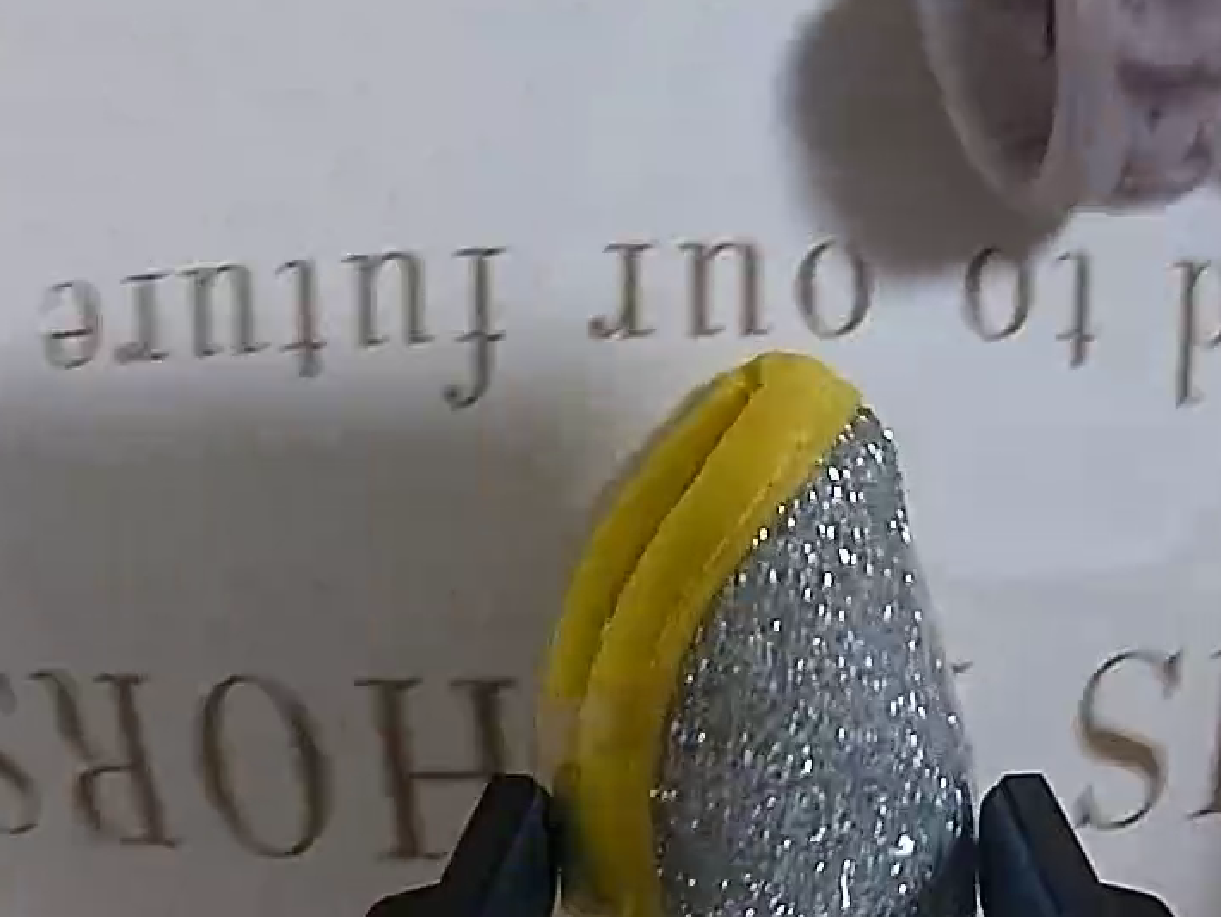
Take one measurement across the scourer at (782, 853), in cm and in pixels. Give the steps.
True size ≈ 3.8 cm
Opposite edges: (565, 886), (973, 825)
Size in pixels = √((973 − 565)² + (886 − 825)²) = 413 px
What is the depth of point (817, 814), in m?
0.086
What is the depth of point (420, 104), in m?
0.102
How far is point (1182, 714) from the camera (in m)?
0.127
